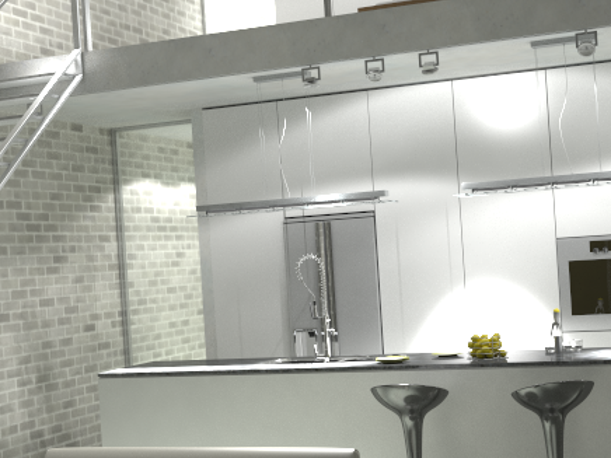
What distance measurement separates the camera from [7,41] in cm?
979

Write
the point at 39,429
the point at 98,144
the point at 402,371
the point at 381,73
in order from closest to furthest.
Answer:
the point at 402,371, the point at 381,73, the point at 39,429, the point at 98,144

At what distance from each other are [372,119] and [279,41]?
1.57 meters

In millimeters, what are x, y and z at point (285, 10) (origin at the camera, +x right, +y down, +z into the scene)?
(-208, -2161, 12389)

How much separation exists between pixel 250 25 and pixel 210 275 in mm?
4036

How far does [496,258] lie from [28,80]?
12.3ft

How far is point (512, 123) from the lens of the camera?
376 inches

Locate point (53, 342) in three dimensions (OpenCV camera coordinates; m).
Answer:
(-2.08, 0.94, 10.13)

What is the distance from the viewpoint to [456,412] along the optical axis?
7734 millimetres

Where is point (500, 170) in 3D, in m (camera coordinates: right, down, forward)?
(1.47, -0.44, 9.57)

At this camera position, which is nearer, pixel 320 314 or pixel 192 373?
pixel 192 373

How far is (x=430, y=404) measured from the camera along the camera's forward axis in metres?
7.26

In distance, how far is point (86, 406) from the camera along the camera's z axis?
34.6ft

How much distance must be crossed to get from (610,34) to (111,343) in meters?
5.21

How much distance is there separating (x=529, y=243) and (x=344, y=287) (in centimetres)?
148

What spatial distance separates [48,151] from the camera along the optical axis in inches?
404

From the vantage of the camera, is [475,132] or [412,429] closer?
[412,429]

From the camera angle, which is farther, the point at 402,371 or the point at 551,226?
the point at 551,226

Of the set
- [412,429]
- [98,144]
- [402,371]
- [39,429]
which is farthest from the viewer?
[98,144]

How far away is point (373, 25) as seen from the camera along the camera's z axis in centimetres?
833

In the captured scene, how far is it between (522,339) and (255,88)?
2763 millimetres

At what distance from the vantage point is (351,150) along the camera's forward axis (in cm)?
994

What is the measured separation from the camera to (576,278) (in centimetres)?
938
